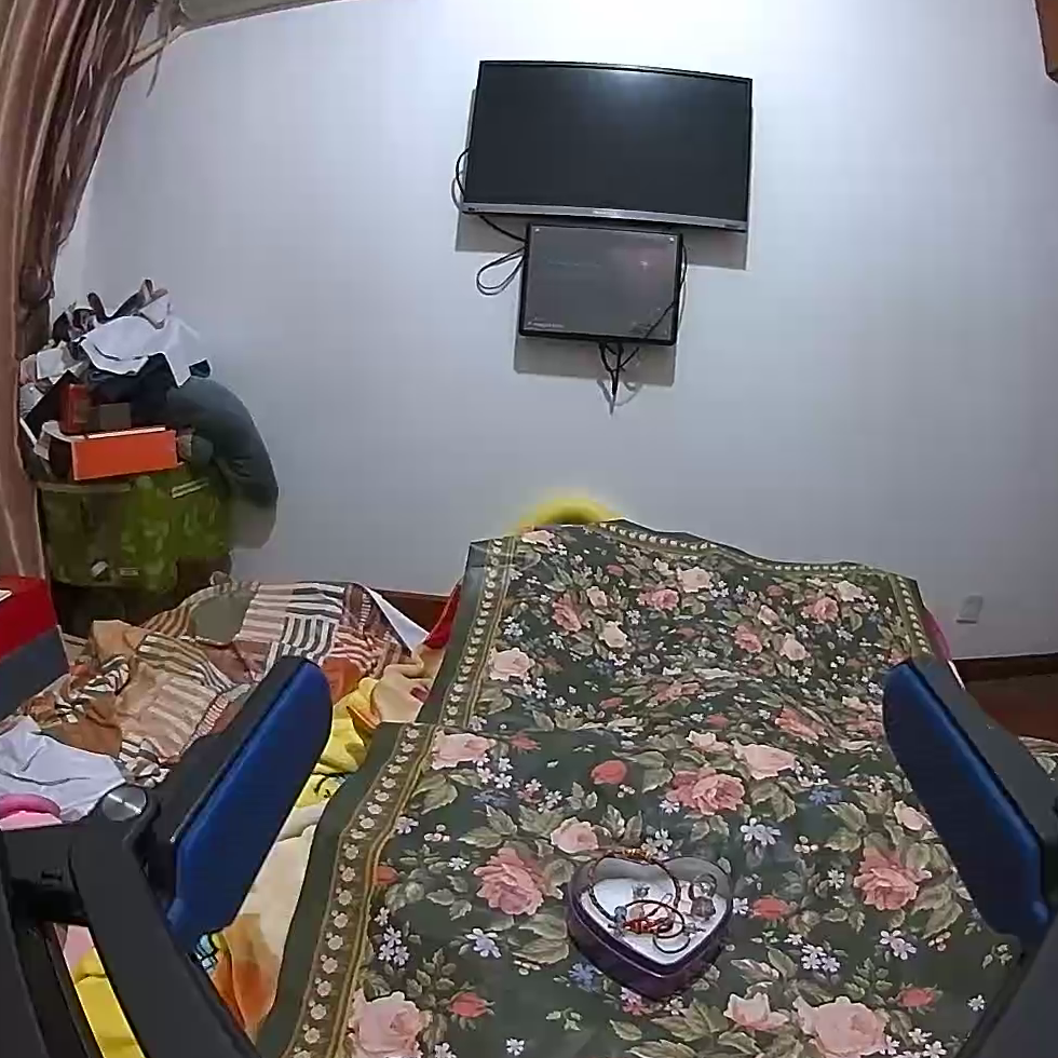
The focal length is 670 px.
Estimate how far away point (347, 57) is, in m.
1.545
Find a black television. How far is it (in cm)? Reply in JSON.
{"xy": [607, 145], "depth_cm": 155.0}
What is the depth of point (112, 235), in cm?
158.9
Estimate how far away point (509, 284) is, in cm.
167.4
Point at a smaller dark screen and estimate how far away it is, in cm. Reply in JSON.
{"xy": [601, 282], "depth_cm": 160.2}
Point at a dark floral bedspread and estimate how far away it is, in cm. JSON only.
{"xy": [693, 730], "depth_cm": 55.8}
